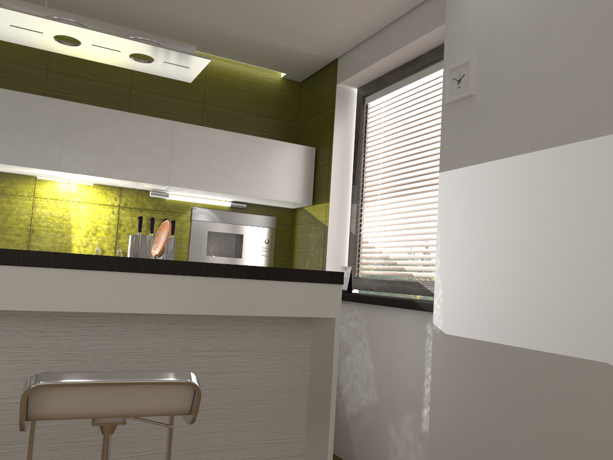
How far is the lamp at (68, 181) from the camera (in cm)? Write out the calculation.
Endpoints: (36, 177), (94, 184)
Actual size ≈ 37.9 cm
Apparent size = sqrt((94 - 36)^2 + (184 - 177)^2) = 58 px
Focal length ≈ 530 px
Depth = focal length * actual size / apparent size = 530 * 37.9 / 58 = 346.3 cm
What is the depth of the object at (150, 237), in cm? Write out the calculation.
Endpoints: (151, 217), (149, 257)
Actual size ≈ 27.2 cm
Apparent size = sqrt((151 - 149)^2 + (257 - 217)^2) = 40 px
Depth = focal length * actual size / apparent size = 530 * 27.2 / 40 = 360.4 cm
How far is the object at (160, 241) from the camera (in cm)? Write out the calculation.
Endpoints: (167, 219), (154, 258)
Actual size ≈ 18.3 cm
Apparent size = sqrt((167 - 154)^2 + (258 - 219)^2) = 41 px
Depth = focal length * actual size / apparent size = 530 * 18.3 / 41 = 236.6 cm
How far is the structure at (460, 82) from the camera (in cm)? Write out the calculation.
Endpoints: (475, 55), (444, 103)
Actual size ≈ 26.4 cm
Apparent size = sqrt((475 - 444)^2 + (103 - 55)^2) = 57 px
Depth = focal length * actual size / apparent size = 530 * 26.4 / 57 = 245.5 cm
